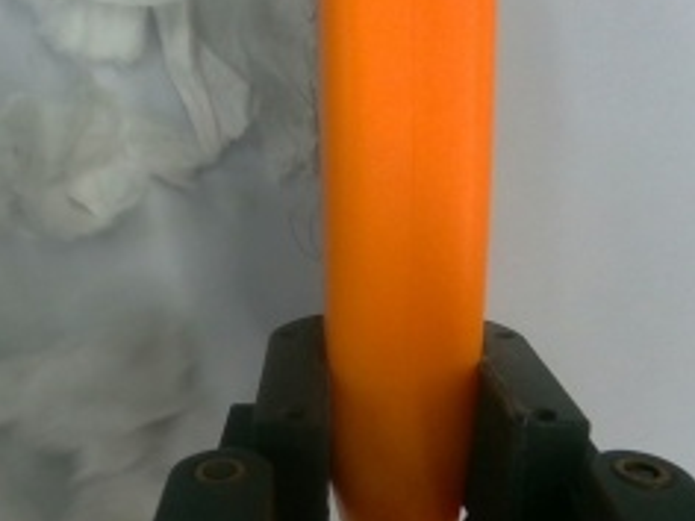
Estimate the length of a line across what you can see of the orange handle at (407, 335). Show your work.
Physical size ≈ 2.1 cm
Edges: (328, 335), (481, 335)
Size in pixels = 481 - 328 = 153 px
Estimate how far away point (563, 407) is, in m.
0.08
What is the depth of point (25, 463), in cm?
14.4
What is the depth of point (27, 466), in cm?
14.4
